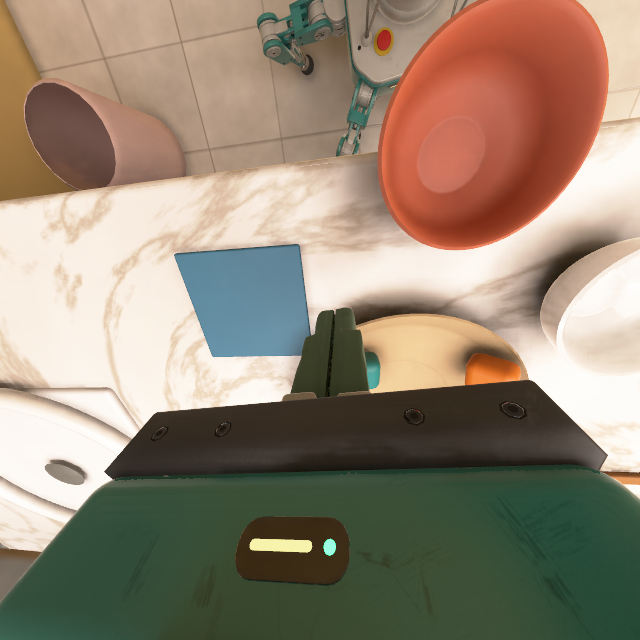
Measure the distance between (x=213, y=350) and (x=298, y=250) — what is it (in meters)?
0.141

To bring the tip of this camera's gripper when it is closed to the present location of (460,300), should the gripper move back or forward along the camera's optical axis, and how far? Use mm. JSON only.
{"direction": "forward", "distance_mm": 46}

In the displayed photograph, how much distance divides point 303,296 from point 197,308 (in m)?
0.104

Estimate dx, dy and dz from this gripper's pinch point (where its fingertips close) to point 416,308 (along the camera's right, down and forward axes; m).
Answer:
(0.074, -0.012, 0.053)

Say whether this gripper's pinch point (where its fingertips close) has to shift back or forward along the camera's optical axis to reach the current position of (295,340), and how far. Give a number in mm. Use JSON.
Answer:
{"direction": "forward", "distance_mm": 75}

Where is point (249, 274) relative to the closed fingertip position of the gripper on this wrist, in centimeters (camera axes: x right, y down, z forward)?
(-7.2, -4.1, 4.7)

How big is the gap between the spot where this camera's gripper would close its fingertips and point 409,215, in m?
0.084

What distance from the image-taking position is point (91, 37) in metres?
0.808

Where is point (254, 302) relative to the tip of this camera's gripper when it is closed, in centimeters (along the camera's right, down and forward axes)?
(-7.1, -1.8, 5.9)

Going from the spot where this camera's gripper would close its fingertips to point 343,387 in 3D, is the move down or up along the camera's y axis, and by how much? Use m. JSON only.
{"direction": "down", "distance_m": 0.023}

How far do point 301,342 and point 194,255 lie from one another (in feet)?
0.398

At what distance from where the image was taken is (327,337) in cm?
11.9

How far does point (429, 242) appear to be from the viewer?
135mm

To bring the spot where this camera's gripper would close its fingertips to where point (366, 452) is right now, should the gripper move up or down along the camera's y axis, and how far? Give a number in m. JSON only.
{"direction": "down", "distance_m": 0.027}

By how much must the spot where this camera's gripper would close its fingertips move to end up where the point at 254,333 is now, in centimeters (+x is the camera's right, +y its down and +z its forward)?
(-7.6, 1.2, 7.6)

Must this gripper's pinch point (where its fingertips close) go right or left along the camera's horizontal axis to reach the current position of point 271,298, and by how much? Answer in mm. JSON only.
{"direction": "left", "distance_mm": 55}

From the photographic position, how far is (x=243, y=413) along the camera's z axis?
0.221 feet

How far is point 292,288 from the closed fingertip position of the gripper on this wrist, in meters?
0.067

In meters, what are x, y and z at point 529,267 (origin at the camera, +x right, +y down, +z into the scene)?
(0.164, -0.041, 0.181)

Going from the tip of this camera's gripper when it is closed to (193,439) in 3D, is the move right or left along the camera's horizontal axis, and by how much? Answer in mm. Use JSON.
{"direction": "left", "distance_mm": 46}
